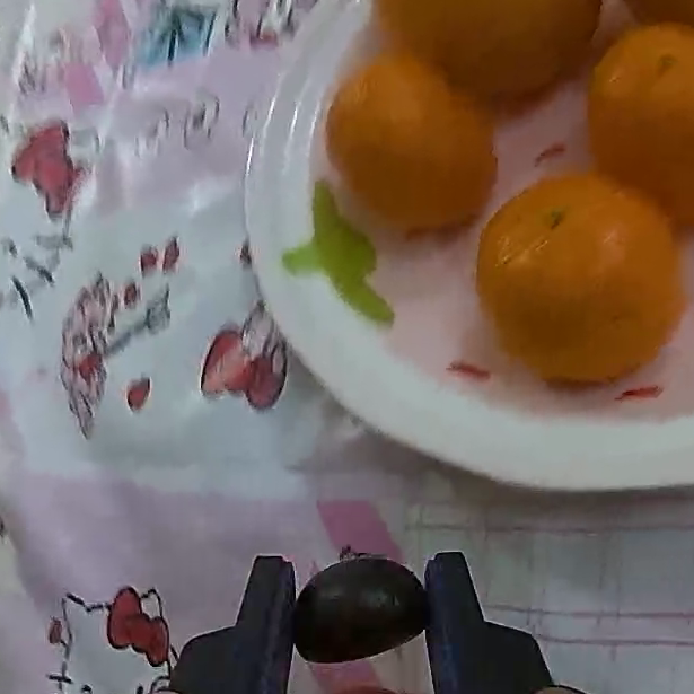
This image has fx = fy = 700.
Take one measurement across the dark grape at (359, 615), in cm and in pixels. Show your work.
Real size ≈ 1.9 cm
Endpoints: (349, 555), (367, 658)
Size in pixels = √((367 − 349)² + (658 − 555)²) = 105 px
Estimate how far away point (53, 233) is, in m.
0.246
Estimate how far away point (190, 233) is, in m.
0.208
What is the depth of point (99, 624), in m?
0.196
